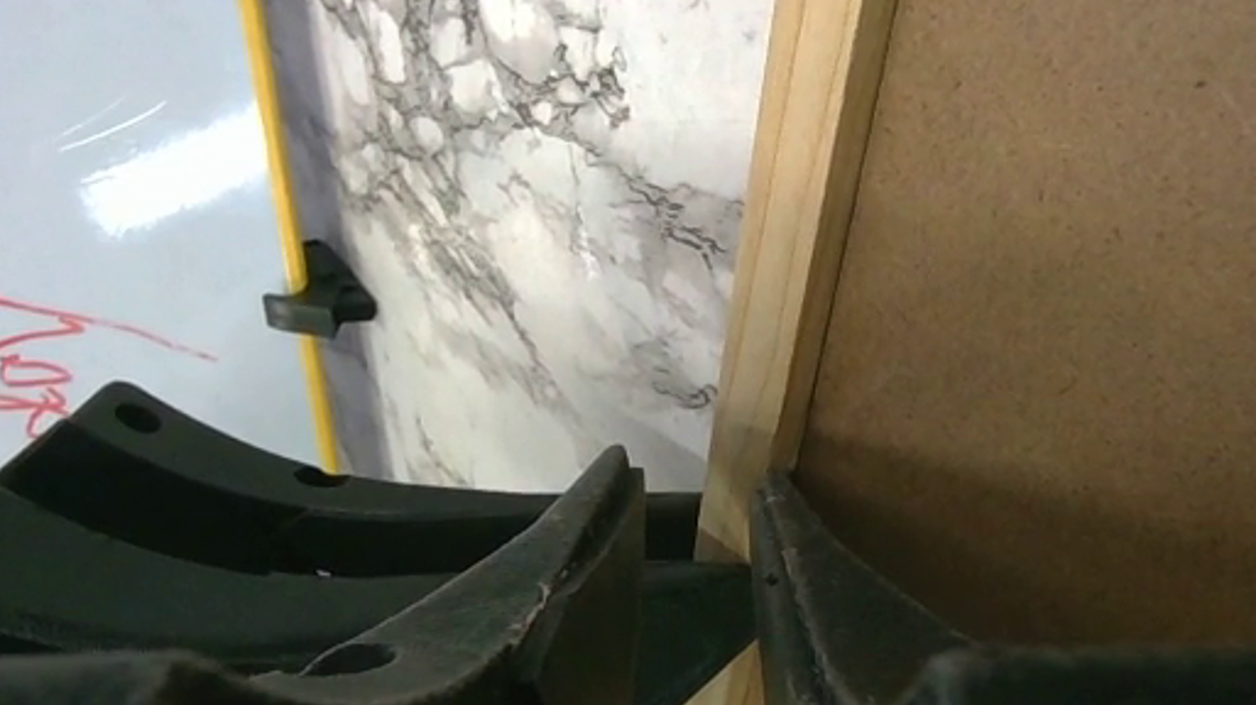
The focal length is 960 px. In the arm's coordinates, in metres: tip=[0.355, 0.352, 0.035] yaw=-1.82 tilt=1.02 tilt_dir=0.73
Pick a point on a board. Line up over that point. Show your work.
Board: at (121, 223)
Spot straight below the gripper: (804, 453)
Error right in the picture ≈ -0.320 m
Error up in the picture ≈ -0.004 m
Picture right, in the arm's axes = (cos(yaw), sin(yaw)) = (cos(-1.82), sin(-1.82)) = (-0.247, -0.969)
Picture up, in the arm's axes = (-sin(yaw), cos(yaw)) = (0.969, -0.247)
Move = error right · picture right + error up · picture up = -0.320 · (-0.247, -0.969) + (-0.004) · (0.969, -0.247) = (0.075, 0.311) m
Goal = tip + move = (0.355, 0.352) + (0.075, 0.311) = (0.430, 0.663) m
Distance to move = √(0.075² + 0.311²) = 0.320 m
Lined up before moving (within 0.02 m)? 0.320 ≥ 0.02, so no
